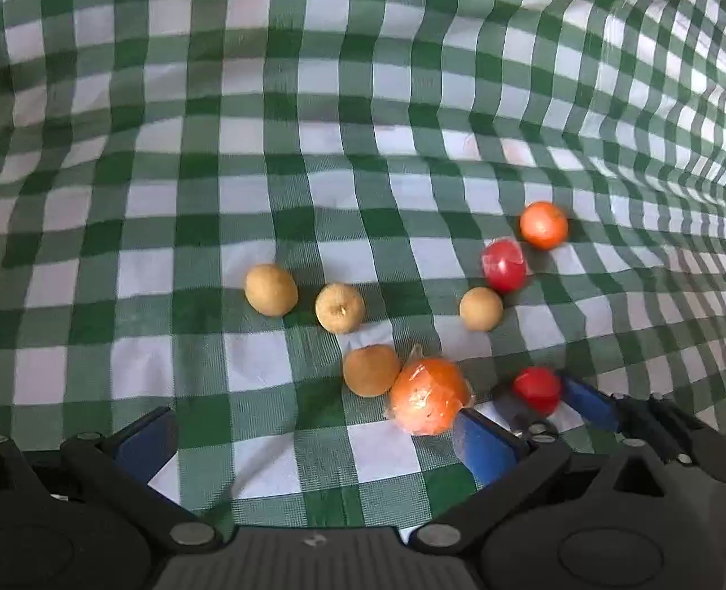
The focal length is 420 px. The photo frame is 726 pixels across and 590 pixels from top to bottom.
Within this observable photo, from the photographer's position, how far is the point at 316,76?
29.3 centimetres

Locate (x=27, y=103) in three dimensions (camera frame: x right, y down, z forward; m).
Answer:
(-0.256, -0.156, 0.225)

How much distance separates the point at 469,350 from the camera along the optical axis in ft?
0.761

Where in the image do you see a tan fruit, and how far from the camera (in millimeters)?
[371,370], 195 millimeters

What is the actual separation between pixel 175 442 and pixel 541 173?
13.62 inches

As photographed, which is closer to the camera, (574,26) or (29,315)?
(29,315)

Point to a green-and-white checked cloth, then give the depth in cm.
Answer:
(274, 160), 27.5 cm

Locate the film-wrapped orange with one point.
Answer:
(429,397)

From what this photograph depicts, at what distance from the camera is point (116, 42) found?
0.752 feet

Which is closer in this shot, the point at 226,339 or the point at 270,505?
the point at 270,505

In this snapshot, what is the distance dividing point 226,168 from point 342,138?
92 mm

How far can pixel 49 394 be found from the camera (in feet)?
0.522

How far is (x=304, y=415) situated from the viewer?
19.1cm

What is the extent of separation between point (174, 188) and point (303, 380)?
0.485 ft

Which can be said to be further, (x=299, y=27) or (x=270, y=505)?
(x=299, y=27)

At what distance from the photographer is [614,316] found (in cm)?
27.7

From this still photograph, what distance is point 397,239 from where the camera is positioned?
10.38 inches

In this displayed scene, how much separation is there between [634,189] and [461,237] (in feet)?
0.863

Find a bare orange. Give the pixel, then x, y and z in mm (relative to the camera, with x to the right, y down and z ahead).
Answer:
(543, 224), at (131, -51, 281)

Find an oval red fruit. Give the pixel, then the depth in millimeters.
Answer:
(503, 265), 251 millimeters

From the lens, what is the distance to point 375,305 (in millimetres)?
233

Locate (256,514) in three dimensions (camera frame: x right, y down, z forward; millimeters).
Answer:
(-45, 96, 162)
